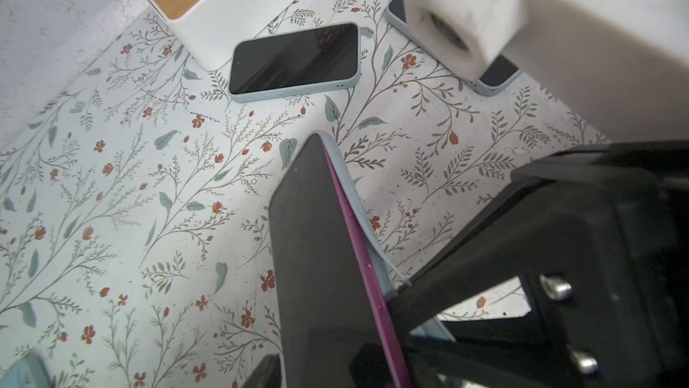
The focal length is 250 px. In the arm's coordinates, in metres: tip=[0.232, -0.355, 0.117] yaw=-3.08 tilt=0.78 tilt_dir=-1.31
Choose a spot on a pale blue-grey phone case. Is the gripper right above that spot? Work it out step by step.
Pale blue-grey phone case: pixel (344, 84)
Spot straight below the gripper: (349, 362)
Gap right in the image ≈ -0.020 m
Gap up in the image ≈ 0.223 m
Image right, in the arm's axes = (cos(yaw), sin(yaw)) = (cos(-3.08), sin(-3.08)) = (-0.998, -0.062)
Image up, in the arm's axes = (-sin(yaw), cos(yaw)) = (0.062, -0.998)
Move = gap right × image right + gap up × image up = -0.020 × (-0.998, -0.062) + 0.223 × (0.062, -0.998) = (0.034, -0.221) m
New position = tip + move = (0.232, -0.355) + (0.034, -0.221) = (0.266, -0.576) m
Length of the move = √(0.034² + (-0.221)²) = 0.224 m
Lined up (within 0.02 m)? 0.224 ≥ 0.02, so no
